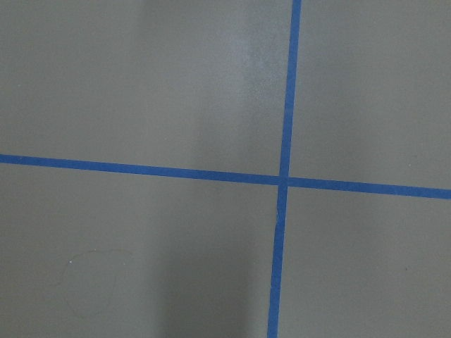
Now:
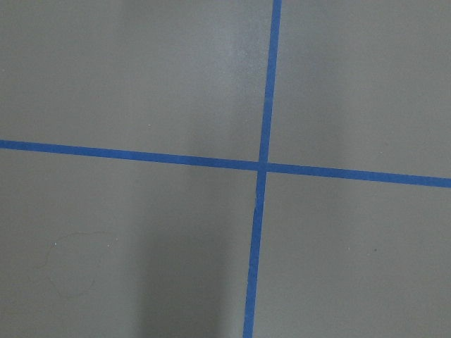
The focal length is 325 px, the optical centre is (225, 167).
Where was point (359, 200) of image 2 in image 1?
[387, 216]
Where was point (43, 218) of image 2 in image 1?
[57, 235]
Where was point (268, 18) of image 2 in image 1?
[286, 28]
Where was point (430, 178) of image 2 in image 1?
out of view
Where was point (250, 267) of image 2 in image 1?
[272, 287]
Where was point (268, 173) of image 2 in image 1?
[289, 188]
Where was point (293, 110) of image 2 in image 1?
[315, 121]
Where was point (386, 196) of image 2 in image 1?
[416, 211]
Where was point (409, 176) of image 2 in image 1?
[441, 190]
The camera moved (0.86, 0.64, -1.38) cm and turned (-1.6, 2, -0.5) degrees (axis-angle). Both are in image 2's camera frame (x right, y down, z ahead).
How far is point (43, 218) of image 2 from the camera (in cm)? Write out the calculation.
Match in image 1: (57, 235)
Lens distortion: small
With the camera's turn undone = (57, 235) rotated by (1.6, -2, 0.5) degrees = (43, 225)
Shift in y = 225 - 218 = 7 px, too small to triangulate
Estimated depth ≈ 37.1 cm
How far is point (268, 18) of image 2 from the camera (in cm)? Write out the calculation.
Match in image 1: (286, 28)
Lens distortion: small
With the camera's turn undone = (286, 28) rotated by (1.6, -2, 0.5) degrees = (276, 19)
Shift in x = 276 - 268 = 8 px, too small to triangulate
Estimated depth ≈ 39.0 cm
